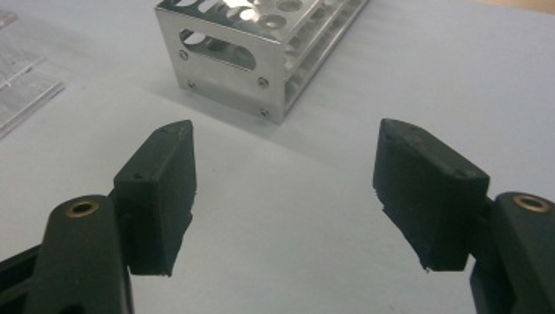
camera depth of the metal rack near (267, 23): 21cm
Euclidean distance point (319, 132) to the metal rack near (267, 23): 9cm
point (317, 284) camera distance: 18cm
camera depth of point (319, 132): 25cm
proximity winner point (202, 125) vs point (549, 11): point (202, 125)
